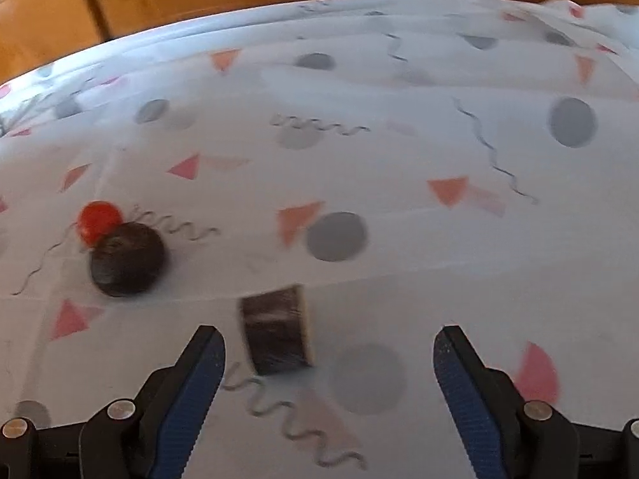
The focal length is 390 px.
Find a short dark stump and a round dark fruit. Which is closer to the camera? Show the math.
Short dark stump: at (275, 336), depth ≈ 13.3 cm
Round dark fruit: at (127, 259), depth ≈ 17.1 cm
Comparison: 13.3 < 17.1
Closer: short dark stump
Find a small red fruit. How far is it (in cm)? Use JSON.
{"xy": [100, 218], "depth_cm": 19.4}
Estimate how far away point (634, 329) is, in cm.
13.6
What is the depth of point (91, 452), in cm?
5.6
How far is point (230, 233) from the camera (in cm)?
20.3
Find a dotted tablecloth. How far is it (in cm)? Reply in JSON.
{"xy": [464, 240], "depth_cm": 18.2}
